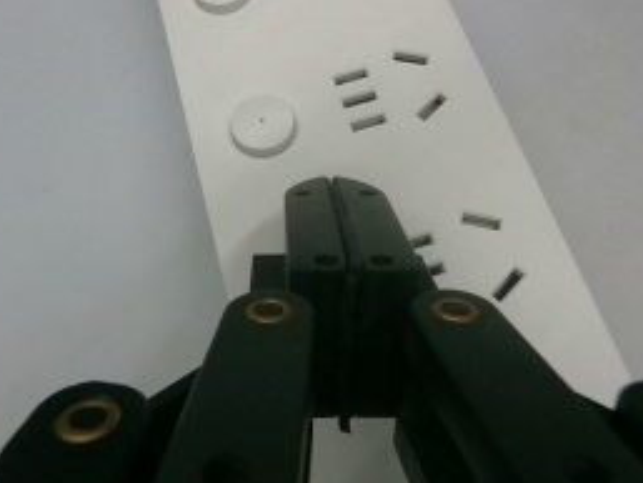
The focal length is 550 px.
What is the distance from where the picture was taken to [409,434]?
0.273 ft

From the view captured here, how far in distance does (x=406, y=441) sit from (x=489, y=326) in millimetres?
23

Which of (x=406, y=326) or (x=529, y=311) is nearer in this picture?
(x=406, y=326)

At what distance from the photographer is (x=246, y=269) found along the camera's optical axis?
10.4 centimetres

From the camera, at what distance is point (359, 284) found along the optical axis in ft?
0.272

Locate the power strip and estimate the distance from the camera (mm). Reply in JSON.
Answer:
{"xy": [326, 103], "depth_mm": 130}

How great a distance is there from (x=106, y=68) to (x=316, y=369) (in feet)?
0.448

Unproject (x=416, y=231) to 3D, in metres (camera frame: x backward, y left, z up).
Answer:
(-0.106, -0.018, 0.002)

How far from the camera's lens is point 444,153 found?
114mm

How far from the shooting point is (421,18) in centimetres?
13.8

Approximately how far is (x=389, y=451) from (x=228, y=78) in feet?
0.305

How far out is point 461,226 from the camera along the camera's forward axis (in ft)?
0.354

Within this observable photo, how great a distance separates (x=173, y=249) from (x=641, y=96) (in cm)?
14.1

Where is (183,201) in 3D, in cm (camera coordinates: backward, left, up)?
(-15.6, 4.0, 1.1)

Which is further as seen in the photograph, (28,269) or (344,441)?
(28,269)

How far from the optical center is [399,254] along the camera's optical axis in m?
0.086

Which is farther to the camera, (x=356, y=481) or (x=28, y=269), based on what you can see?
(x=28, y=269)

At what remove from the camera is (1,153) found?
0.165m
